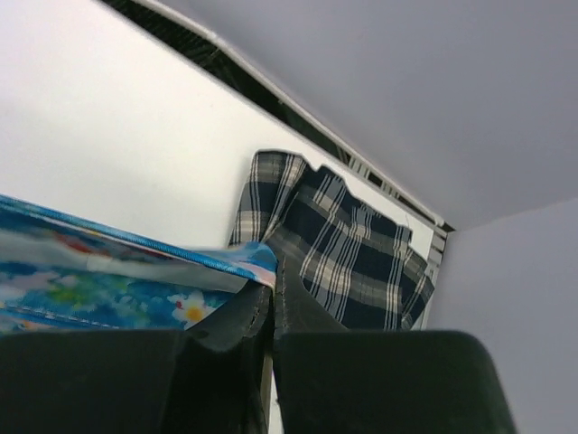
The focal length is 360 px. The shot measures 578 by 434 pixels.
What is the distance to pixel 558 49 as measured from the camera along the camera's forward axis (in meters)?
0.364

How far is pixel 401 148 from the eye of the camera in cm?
59.2

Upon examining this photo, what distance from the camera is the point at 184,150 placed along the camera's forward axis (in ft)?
1.638

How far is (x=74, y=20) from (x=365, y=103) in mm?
425

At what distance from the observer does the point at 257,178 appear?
1.593ft

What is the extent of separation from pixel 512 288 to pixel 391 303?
18.9cm

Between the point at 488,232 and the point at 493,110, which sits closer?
the point at 493,110

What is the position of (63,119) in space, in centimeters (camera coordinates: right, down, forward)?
(-28.3, -12.5, 44.0)

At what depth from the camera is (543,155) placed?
0.475 metres

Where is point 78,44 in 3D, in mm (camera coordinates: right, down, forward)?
(-286, -235, 474)

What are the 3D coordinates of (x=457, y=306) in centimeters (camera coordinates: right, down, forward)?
(28.4, 14.8, 60.5)

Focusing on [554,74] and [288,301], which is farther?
[554,74]

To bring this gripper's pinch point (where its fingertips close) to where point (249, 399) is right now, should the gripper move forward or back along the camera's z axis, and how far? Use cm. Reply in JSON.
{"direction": "back", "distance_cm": 9.0}

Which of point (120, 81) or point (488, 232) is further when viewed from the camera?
point (488, 232)

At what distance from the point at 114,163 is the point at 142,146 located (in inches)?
1.68

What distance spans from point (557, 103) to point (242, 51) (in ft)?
1.472

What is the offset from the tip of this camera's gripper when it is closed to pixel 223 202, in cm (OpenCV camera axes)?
(-9.0, -4.4, 35.4)

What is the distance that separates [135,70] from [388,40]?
34.6 centimetres

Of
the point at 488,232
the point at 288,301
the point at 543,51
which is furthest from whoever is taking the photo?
the point at 488,232

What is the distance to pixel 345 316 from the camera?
482 millimetres

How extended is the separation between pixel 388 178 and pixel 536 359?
0.357 metres

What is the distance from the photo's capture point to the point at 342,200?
0.492 metres

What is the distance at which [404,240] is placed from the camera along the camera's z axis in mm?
548

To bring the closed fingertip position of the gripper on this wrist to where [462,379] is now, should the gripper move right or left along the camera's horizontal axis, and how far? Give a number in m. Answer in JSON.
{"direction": "right", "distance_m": 0.020}

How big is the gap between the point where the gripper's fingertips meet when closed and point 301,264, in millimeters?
322

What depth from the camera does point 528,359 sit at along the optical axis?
1.514 feet

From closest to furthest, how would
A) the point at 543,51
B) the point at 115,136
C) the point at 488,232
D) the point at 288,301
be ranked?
the point at 288,301 → the point at 543,51 → the point at 115,136 → the point at 488,232
